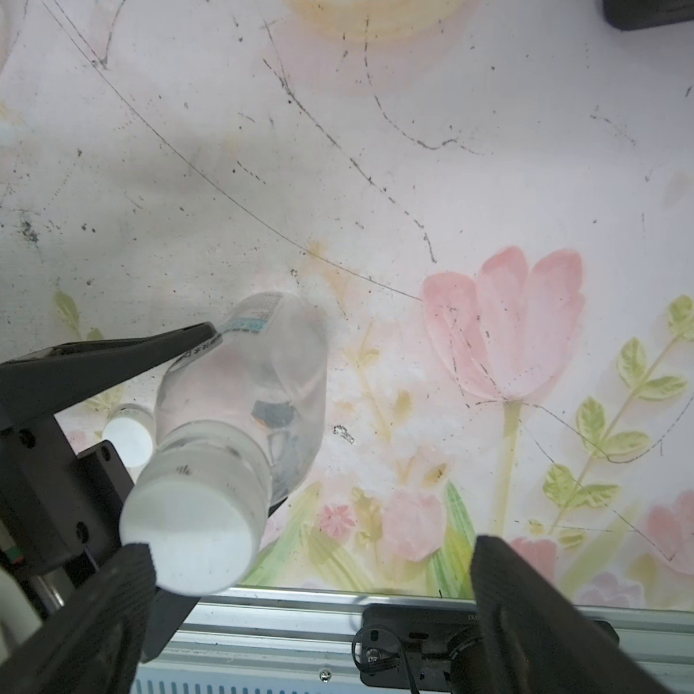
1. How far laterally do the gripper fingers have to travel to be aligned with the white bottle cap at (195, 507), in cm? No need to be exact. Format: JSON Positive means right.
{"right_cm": -3}
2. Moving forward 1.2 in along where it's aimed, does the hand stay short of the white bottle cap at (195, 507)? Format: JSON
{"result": false}
